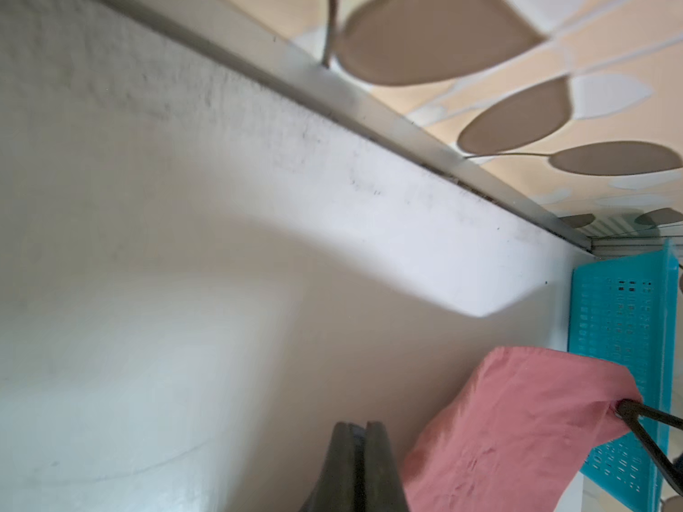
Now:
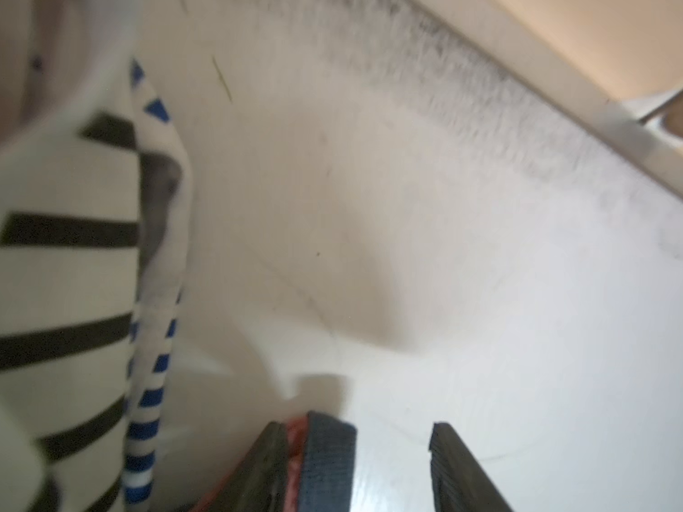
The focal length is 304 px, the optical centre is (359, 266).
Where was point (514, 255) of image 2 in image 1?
[140, 210]
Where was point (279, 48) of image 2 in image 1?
out of view
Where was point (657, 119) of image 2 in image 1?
[334, 61]
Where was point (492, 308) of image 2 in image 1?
[122, 279]
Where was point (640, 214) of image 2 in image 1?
[320, 153]
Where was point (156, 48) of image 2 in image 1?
out of view
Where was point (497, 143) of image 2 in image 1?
[56, 65]
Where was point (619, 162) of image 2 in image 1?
[278, 99]
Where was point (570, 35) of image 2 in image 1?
out of view
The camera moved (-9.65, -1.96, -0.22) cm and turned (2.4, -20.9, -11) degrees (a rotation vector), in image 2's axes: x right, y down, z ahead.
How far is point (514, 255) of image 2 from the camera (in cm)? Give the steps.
In image 1: (140, 210)
Lens distortion: small
Without the rotation = (140, 210) rotated by (-2.4, 20.9, 11) degrees = (289, 206)
Disparity in x = 289 − 514 = -225 px
Pixels from centre = 289 − 359 = -70 px
Depth = (focal length × move right − pixels from centre × move ahead) ÷ disparity = (304 × (-9.65) − (-70) × (-0.22)) ÷ (-225) = (-2933.6 − 15.4) ÷ (-225) = -2949 ÷ (-225) = 13.1 cm
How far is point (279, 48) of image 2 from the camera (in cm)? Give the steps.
In image 1: out of view, so can't triangulate
Depth by eye ≈ 8.7 cm
